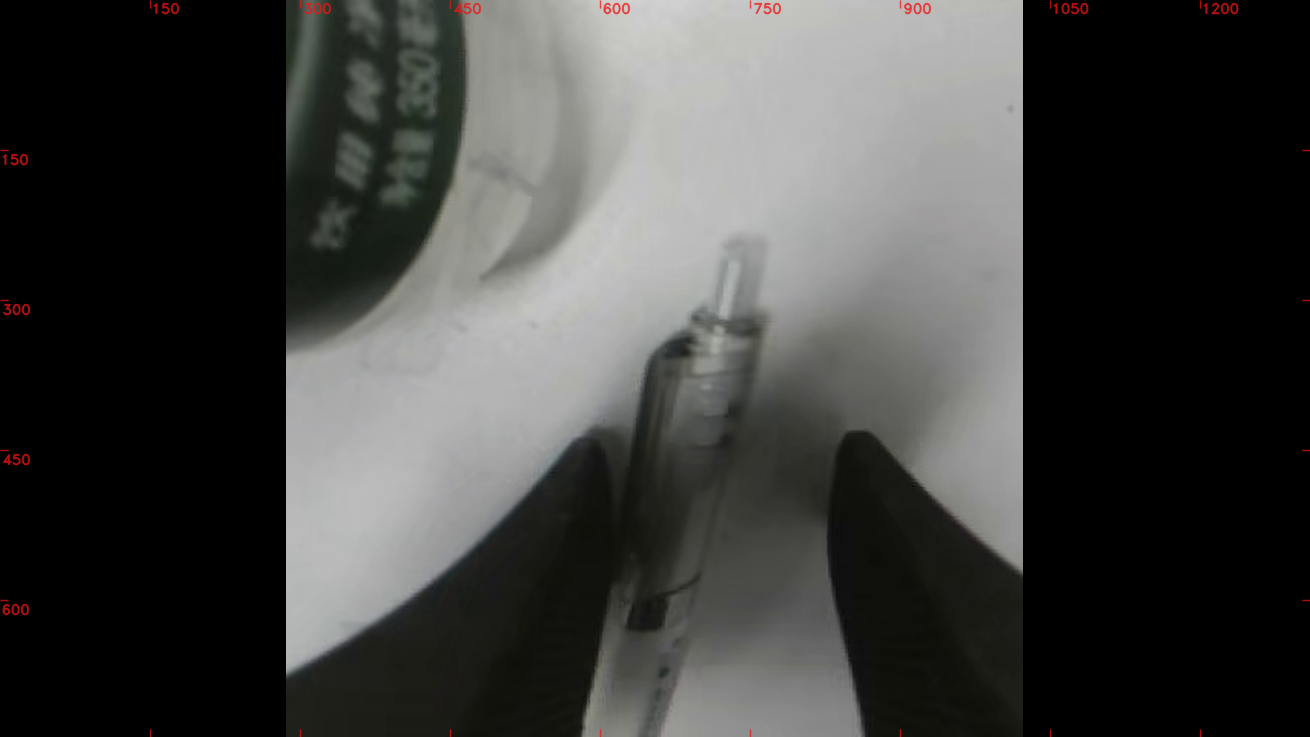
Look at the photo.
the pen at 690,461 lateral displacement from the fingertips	left 0.005 m
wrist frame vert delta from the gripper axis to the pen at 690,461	up 0.014 m
